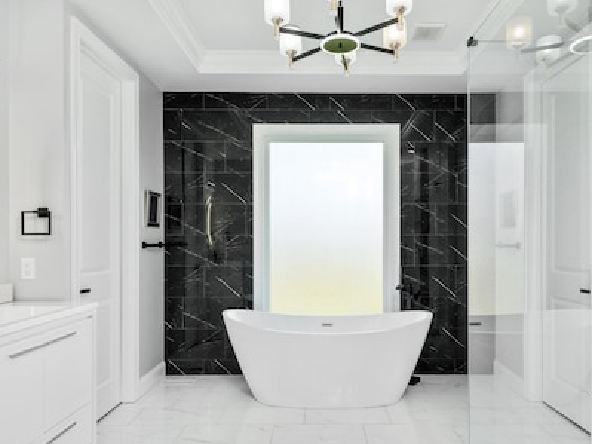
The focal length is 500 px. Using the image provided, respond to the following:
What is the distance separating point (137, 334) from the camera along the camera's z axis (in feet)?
12.4

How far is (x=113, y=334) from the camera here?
360 centimetres

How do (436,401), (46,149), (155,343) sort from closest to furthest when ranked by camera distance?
(46,149), (436,401), (155,343)

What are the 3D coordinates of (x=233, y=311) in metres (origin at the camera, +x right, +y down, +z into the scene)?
(-0.51, 0.74, 4.07)

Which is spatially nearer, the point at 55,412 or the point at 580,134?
the point at 580,134

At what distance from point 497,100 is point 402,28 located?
2.15 feet

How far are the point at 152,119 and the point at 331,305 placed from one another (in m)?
2.25

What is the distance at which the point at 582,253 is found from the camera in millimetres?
1589

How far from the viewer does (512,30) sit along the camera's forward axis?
6.73 feet

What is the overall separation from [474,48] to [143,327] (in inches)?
120

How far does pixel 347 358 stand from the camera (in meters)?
3.38

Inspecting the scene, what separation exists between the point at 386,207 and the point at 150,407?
2587 mm

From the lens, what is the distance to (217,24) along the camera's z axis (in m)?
3.59

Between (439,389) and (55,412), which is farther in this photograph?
(439,389)

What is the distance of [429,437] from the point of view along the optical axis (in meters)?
2.91

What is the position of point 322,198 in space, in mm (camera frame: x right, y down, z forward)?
(255, -214, 4619)

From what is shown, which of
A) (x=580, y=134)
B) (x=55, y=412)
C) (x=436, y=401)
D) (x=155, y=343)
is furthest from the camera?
(x=155, y=343)

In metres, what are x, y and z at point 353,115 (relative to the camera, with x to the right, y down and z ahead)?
(0.53, -0.96, 4.54)

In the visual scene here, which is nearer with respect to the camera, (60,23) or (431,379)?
(60,23)

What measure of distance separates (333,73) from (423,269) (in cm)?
188

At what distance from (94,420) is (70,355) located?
1.58 feet

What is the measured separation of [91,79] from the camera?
3374mm

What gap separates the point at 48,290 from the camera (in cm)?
274
